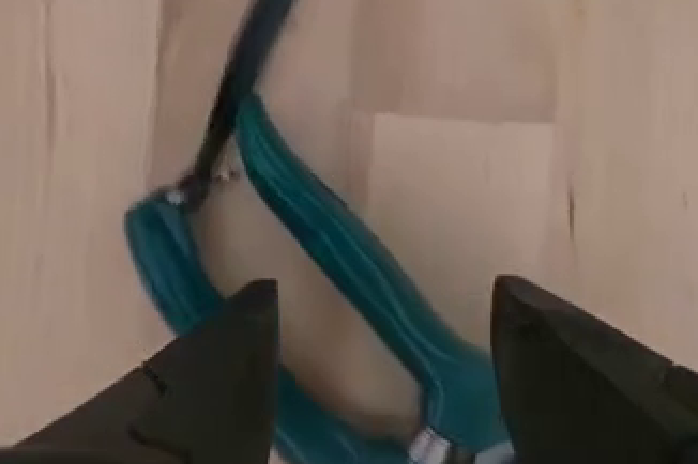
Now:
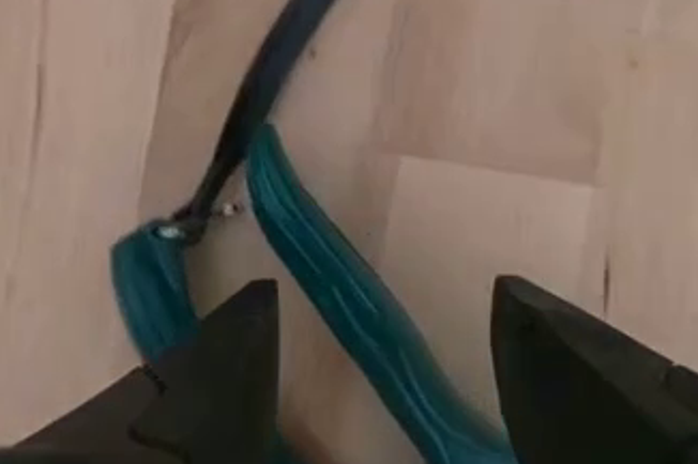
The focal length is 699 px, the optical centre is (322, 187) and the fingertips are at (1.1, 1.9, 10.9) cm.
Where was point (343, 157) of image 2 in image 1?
[325, 118]
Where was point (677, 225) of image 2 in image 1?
[632, 153]
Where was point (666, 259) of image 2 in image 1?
[624, 185]
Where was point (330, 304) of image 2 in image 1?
[326, 257]
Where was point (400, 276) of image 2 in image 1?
[385, 222]
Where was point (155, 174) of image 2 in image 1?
[158, 145]
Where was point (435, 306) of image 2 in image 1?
[417, 248]
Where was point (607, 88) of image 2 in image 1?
[556, 34]
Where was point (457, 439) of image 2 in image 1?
[446, 361]
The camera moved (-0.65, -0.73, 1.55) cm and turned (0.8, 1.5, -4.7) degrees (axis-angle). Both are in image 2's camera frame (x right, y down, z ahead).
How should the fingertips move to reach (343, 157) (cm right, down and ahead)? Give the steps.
Same point in image 1: (325, 118)
Lens distortion: small
Corrected for the turn = (325, 118) rotated by (-0.8, -1.5, 4.7) degrees = (312, 128)
Shift in x = 312 - 343 = -31 px
Pixels from centre = 312 - 322 = -10 px
Depth = (focal length × move right - pixels from centre × move ahead) / shift = (699 × (-0.65) - (-10) × 1.55) / (-31) = (-454.35 - (-15.5)) / (-31) = -438.85 / (-31) = 14.2 cm
Right of the camera = (x - centre x) × depth / focal length = (343 - 322) × 14.2 / 699 = 0.4 cm
Down from the camera = (y - centre y) × depth / focal length = (157 - 187) × 14.2 / 699 = -0.6 cm
Offset = (right, down, depth) - fingertips = (0.4, -0.6, 14.2) - (1.1, 1.9, 10.9) = (-0.7, -2.5, 3.3) cm
Between the fingers? no
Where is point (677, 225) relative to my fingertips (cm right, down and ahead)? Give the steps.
Same point in image 1: (632, 153)
Lens distortion: small
Corrected for the turn = (632, 153) rotated by (-0.8, -1.5, 4.7) degrees = (612, 188)
Shift in x = 612 - 677 = -65 px
Pixels from centre = 612 - 322 = 290 px
Depth = (focal length × move right - pixels from centre × move ahead) / shift = (699 × (-0.65) - 290 × 1.55) / (-65) = (-454.35 - 449.5) / (-65) = -903.85 / (-65) = 13.9 cm
Right of the camera = (x - centre x) × depth / focal length = (677 - 322) × 13.9 / 699 = 7.1 cm
Down from the camera = (y - centre y) × depth / focal length = (225 - 187) × 13.9 / 699 = 0.8 cm
Offset = (right, down, depth) - fingertips = (7.1, 0.8, 13.9) - (1.1, 1.9, 10.9) = (6.0, -1.1, 3.0) cm
Between the fingers? no
